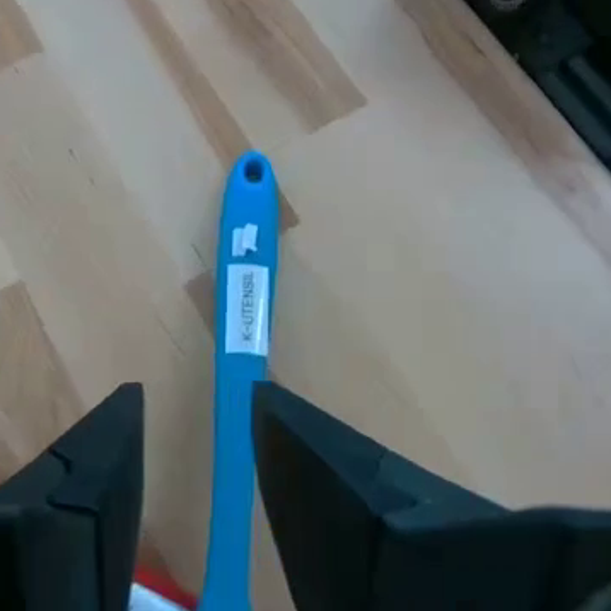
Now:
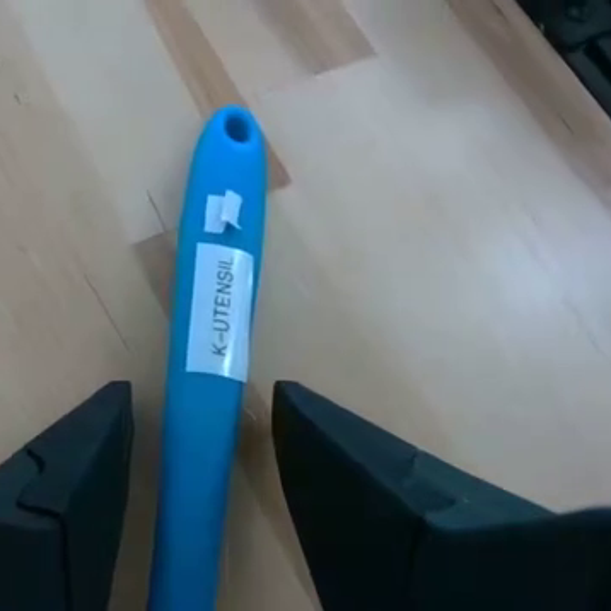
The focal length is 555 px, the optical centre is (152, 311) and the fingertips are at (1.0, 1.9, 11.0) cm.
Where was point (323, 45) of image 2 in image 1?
[323, 101]
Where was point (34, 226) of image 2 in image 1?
[115, 278]
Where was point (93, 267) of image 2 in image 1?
[159, 305]
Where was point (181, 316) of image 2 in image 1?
[220, 320]
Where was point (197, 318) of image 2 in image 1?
[230, 318]
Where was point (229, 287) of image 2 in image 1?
[251, 292]
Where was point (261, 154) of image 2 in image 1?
[272, 189]
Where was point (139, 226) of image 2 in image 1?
[188, 270]
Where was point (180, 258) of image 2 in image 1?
[217, 283]
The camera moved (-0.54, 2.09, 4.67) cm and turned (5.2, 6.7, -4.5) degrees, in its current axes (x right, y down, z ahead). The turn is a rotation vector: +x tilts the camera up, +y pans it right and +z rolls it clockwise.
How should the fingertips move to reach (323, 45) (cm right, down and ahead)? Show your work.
Same point in image 1: (323, 101)
Lens distortion: small
Without the rotation = (323, 101) rotated by (-5.2, -6.7, 4.5) degrees = (263, 173)
Disparity in y = 173 - 45 = 128 px
Pixels from centre = 173 - 311 = -138 px
Depth = (focal length * move down - pixels from centre * move ahead) / disparity = (555 * 2.09 - (-138) * 4.67) / 128 = (1159.95 - (-644.46)) / 128 = 1804.41 / 128 = 14.1 cm
Right of the camera = (x - centre x) * depth / focal length = (323 - 152) * 14.1 / 555 = 4.3 cm
Down from the camera = (y - centre y) * depth / focal length = (45 - 311) * 14.1 / 555 = -6.8 cm
From the fingertips = (right, down, depth) - fingertips = (4.3, -6.8, 14.1) - (1.0, 1.9, 11.0) = (3.3, -8.7, 3.1) cm
Between the fingers? no
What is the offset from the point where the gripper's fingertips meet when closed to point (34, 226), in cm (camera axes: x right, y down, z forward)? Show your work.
Same point in image 1: (115, 278)
Lens distortion: small
Without the rotation = (115, 278) rotated by (-5.2, -6.7, 4.5) degrees = (50, 323)
Disparity in y = 323 - 226 = 97 px
Pixels from centre = 323 - 311 = 12 px
Depth = (focal length * move down - pixels from centre * move ahead) / disparity = (555 * 2.09 - 12 * 4.67) / 97 = (1159.95 - 56.04) / 97 = 1103.91 / 97 = 11.4 cm
Right of the camera = (x - centre x) * depth / focal length = (34 - 152) * 11.4 / 555 = -2.4 cm
Down from the camera = (y - centre y) * depth / focal length = (226 - 311) * 11.4 / 555 = -1.7 cm
From the fingertips = (right, down, depth) - fingertips = (-2.4, -1.7, 11.4) - (1.0, 1.9, 11.0) = (-3.4, -3.6, 0.4) cm
Between the fingers? no
